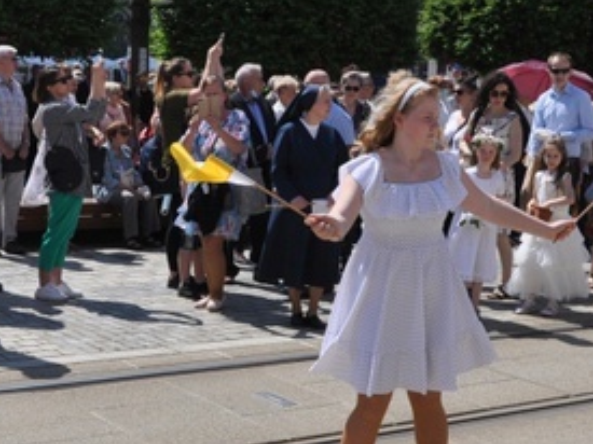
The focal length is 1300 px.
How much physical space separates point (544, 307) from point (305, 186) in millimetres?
2691

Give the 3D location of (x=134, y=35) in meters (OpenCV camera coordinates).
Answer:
(-1.94, -2.23, 15.53)

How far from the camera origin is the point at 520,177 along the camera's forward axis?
14.0m

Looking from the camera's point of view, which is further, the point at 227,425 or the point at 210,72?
the point at 210,72

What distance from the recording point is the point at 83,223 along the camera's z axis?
14.6m

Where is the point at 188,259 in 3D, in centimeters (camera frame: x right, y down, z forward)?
(-96, 33, 1147)

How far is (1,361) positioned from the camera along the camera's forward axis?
864 centimetres

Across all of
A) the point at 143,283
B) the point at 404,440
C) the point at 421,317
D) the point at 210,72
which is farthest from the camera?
the point at 143,283

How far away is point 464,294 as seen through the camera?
571 cm

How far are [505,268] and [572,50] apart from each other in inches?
972

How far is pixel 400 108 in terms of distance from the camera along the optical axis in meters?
5.53

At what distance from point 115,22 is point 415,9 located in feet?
25.8

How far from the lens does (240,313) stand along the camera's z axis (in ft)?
35.5

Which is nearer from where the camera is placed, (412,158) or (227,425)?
(412,158)

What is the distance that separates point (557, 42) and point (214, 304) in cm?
2685

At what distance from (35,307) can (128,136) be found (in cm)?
380

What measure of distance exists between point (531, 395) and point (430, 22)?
30.8 meters

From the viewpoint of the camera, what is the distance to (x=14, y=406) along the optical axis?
7.44 m

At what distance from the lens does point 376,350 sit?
5.51 meters

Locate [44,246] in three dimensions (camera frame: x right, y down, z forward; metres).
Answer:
(-2.17, 0.21, 11.06)

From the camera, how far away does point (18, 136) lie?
12618mm

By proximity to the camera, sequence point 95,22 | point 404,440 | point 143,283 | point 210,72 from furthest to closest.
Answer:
point 95,22
point 143,283
point 210,72
point 404,440

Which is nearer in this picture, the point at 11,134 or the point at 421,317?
the point at 421,317
